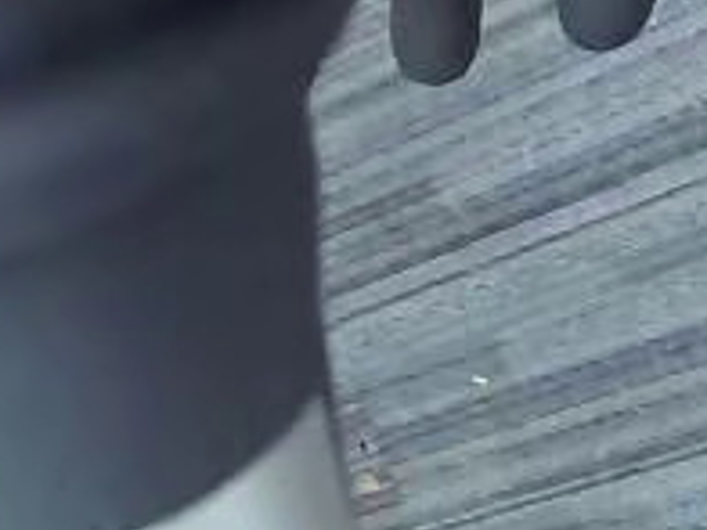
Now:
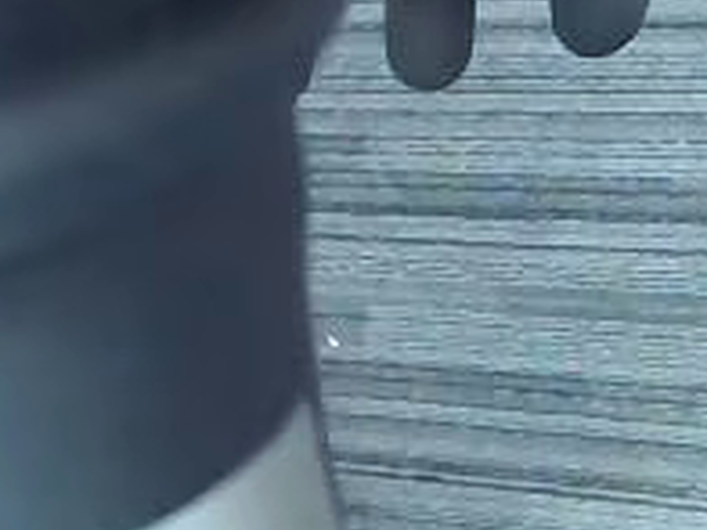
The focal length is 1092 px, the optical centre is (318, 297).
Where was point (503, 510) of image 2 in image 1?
out of view
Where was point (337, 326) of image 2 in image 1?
[477, 363]
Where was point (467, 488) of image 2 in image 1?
[670, 467]
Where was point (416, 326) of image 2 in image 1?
[551, 332]
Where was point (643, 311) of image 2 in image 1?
out of view
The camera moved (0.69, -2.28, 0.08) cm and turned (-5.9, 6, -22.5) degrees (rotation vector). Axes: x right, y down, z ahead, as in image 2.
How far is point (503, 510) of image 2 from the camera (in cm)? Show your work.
In image 1: out of view, so can't triangulate
Depth by eye ≈ 61.8 cm
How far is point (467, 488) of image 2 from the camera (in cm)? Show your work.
In image 1: (670, 467)
Lens distortion: small
With the camera's turn undone = (670, 467) rotated by (5.9, -6, 22.5) degrees = (480, 448)
Disparity in y = 448 − 488 = -40 px
Pixels from centre = 448 − 297 = 151 px
Depth = (focal length × move down − pixels from centre × move ahead) ÷ disparity = (1092 × (-2.28) − 151 × 0.08) ÷ (-40) = (-2489.76 − 12.08) ÷ (-40) = -2501.84 ÷ (-40) = 62.5 cm
